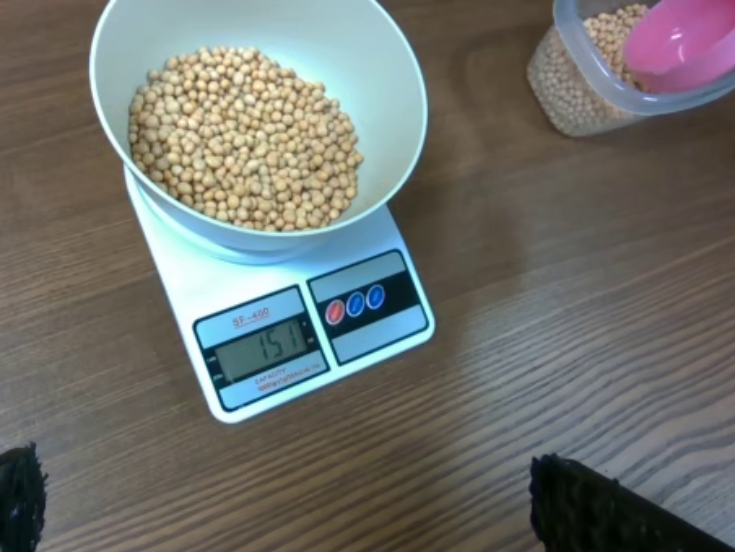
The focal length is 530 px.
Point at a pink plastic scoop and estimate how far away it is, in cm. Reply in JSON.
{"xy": [695, 35], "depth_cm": 35.3}
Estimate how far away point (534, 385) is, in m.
0.360
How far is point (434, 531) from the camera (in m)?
0.319
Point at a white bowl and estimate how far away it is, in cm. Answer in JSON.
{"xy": [337, 39], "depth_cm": 31.3}
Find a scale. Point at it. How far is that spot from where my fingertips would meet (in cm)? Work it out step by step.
Where the fingertips would meet: at (296, 481), depth ~ 9.5 cm
Scale: at (293, 319), depth ~ 31.6 cm
Forward = object depth - fingertip depth = 31.6 - 9.5 = 22.1 cm
Right of the fingertips ~ -0.4 cm
Down from the fingertips ~ -1.8 cm
Distance = sqrt(forward**2 + right**2 + down**2) = sqrt(22.1**2 + (-0.4)**2 + (-1.8)**2) = 22.2 cm
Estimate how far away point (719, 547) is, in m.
0.064
